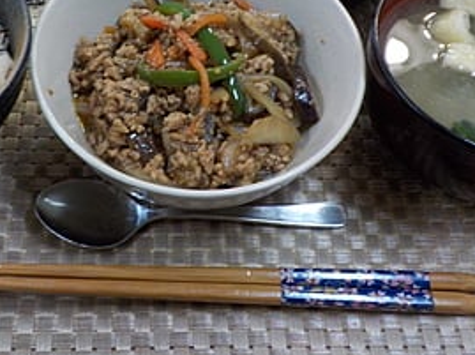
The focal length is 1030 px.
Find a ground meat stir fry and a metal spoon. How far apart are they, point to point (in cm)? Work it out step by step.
Ground meat stir fry: pixel (193, 90), depth ≈ 45.1 cm
Metal spoon: pixel (131, 216), depth ≈ 44.0 cm
Difference in the image plane ≈ 5.9 cm
Depth difference = 45.1 - 44.0 = 1.1 cm
Distance = √(difference in the image plane² + depth difference²) = √(5.9² + 1.1²) = 6.0 cm
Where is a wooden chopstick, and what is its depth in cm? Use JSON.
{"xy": [219, 285], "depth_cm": 41.9}
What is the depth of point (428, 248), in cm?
44.7
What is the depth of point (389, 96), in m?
0.44
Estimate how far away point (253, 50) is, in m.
0.47
